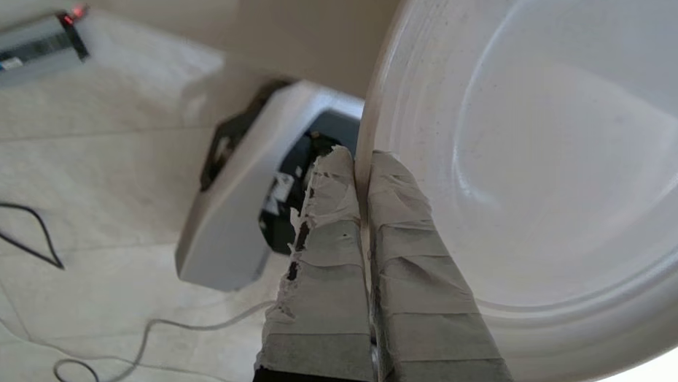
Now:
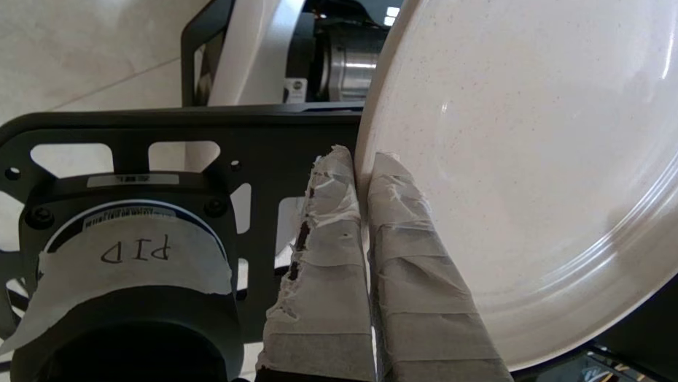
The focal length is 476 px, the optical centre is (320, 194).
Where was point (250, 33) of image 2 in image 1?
[260, 140]
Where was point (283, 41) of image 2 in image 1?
[281, 153]
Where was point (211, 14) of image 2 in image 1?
[239, 119]
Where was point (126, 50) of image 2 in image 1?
[182, 109]
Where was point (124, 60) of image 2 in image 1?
[178, 116]
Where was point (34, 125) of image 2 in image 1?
moved
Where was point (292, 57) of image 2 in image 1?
[287, 161]
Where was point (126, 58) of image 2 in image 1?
[180, 114]
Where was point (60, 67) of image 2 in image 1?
[133, 107]
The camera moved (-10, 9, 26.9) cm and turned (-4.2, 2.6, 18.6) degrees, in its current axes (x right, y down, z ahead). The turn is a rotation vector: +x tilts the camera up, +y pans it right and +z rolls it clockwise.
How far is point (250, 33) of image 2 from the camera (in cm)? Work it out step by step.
Match in image 1: (260, 140)
Lens distortion: small
With the camera's turn undone = (260, 140) rotated by (4.2, -2.6, -18.6) degrees = (218, 130)
Disparity in y = 130 - 33 = 97 px
Pixels from centre = 130 - 194 = -64 px
Depth = (focal length × move down - pixels from centre × move ahead) / disparity = (476 × 9 - (-64) × 26.9) / 97 = (4284 - (-1721.6)) / 97 = 6005.6 / 97 = 61.9 cm
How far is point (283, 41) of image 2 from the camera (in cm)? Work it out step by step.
Match in image 1: (281, 153)
Lens distortion: small
With the camera's turn undone = (281, 153) rotated by (4.2, -2.6, -18.6) degrees = (242, 136)
Disparity in y = 136 - 41 = 95 px
Pixels from centre = 136 - 194 = -58 px
Depth = (focal length × move down - pixels from centre × move ahead) / disparity = (476 × 9 - (-58) × 26.9) / 95 = (4284 - (-1560.2)) / 95 = 5844.2 / 95 = 61.5 cm
